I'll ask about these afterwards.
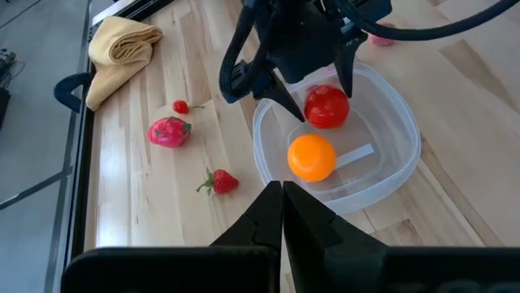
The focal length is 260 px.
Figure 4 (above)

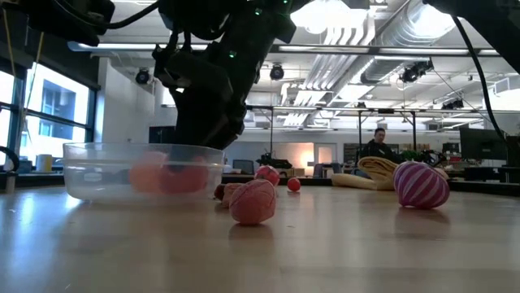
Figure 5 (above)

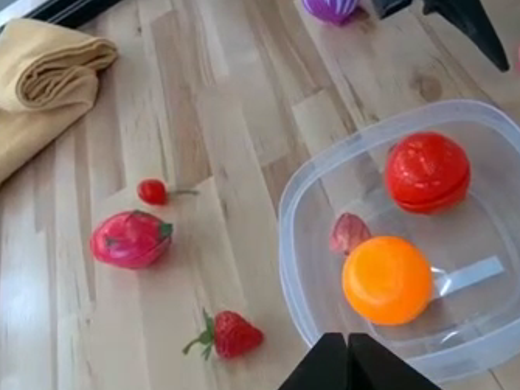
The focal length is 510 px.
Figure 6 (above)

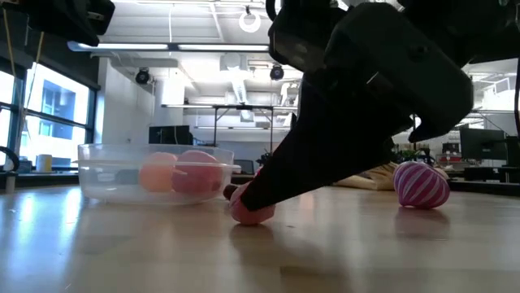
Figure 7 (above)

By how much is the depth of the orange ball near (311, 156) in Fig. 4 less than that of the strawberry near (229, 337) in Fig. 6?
6 cm
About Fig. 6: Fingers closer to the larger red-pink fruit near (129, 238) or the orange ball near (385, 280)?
the orange ball
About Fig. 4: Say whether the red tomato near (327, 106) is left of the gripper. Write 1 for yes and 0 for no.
0
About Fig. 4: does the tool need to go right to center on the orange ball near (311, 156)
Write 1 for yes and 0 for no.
1
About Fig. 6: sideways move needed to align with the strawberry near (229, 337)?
left by 6 cm
